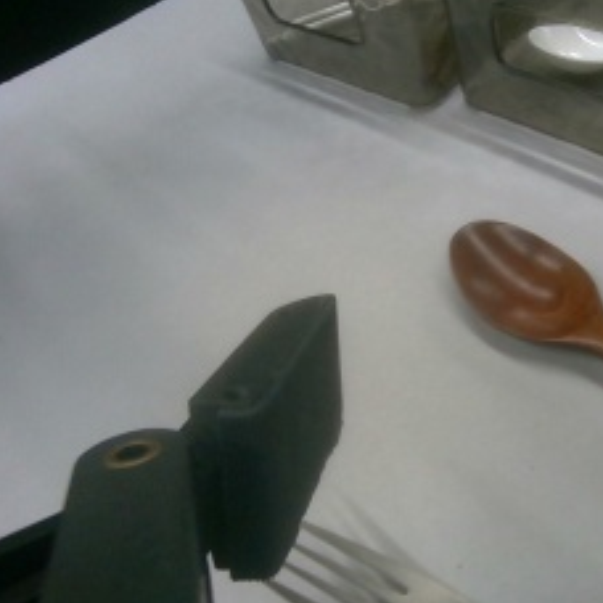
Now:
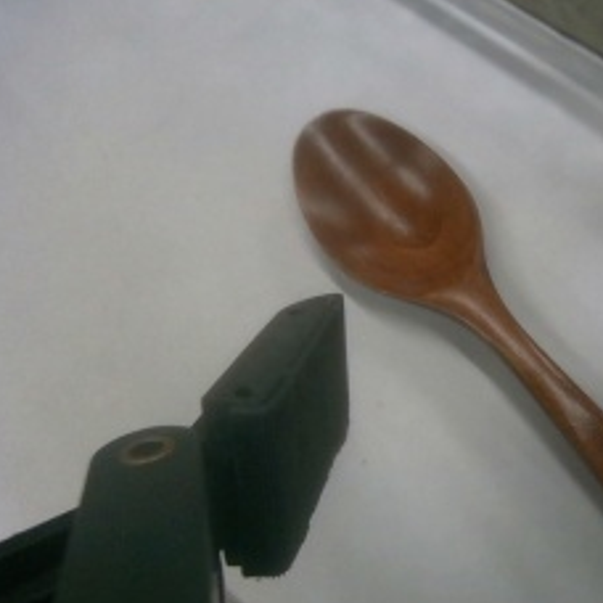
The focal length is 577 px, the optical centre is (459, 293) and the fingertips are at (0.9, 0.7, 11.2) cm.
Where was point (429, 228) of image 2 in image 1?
[558, 296]
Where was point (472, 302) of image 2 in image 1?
[600, 342]
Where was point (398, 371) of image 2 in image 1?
[546, 402]
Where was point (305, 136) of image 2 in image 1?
[461, 238]
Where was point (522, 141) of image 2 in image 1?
out of view
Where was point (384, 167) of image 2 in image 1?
[526, 255]
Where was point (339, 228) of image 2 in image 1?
[496, 300]
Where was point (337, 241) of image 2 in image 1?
[494, 309]
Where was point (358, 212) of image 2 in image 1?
[508, 288]
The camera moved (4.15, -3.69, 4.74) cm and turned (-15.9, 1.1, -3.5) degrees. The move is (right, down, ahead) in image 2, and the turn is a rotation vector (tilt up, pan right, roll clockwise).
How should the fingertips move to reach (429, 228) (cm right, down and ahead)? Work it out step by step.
In image 1: (558, 296)
Lens distortion: small
With the camera's turn undone = (558, 296) rotated by (15.9, -1.1, 3.5) degrees = (555, 138)
Shift in x = 555 - 429 = 126 px
Pixels from centre = 555 - 459 = 96 px
Depth = (focal length × move right - pixels from centre × move ahead) / shift = (577 × 4.15 - 96 × 4.74) / 126 = (2394.55 - 455.04) / 126 = 1939.51 / 126 = 15.4 cm
Right of the camera = (x - centre x) × depth / focal length = (429 - 459) × 15.4 / 577 = -0.8 cm
Down from the camera = (y - centre y) × depth / focal length = (228 - 293) × 15.4 / 577 = -1.7 cm
From the fingertips = (right, down, depth) - fingertips = (-0.8, -1.7, 15.4) - (0.9, 0.7, 11.2) = (-1.7, -2.4, 4.2) cm
If I closed now, would that point be between the fingertips? no
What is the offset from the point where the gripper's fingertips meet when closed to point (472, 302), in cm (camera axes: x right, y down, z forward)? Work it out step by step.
In image 1: (600, 342)
Lens distortion: small
With the camera's turn undone = (600, 342) rotated by (15.9, -1.1, 3.5) degrees = (592, 189)
Shift in x = 592 - 472 = 120 px
Pixels from centre = 592 - 459 = 133 px
Depth = (focal length × move right - pixels from centre × move ahead) / shift = (577 × 4.15 - 133 × 4.74) / 120 = (2394.55 - 630.42) / 120 = 1764.13 / 120 = 14.7 cm
Right of the camera = (x - centre x) × depth / focal length = (472 - 459) × 14.7 / 577 = 0.3 cm
Down from the camera = (y - centre y) × depth / focal length = (302 - 293) × 14.7 / 577 = 0.2 cm
From the fingertips = (right, down, depth) - fingertips = (0.3, 0.2, 14.7) - (0.9, 0.7, 11.2) = (-0.6, -0.5, 3.5) cm
If I closed now, would that point be between the fingertips? no
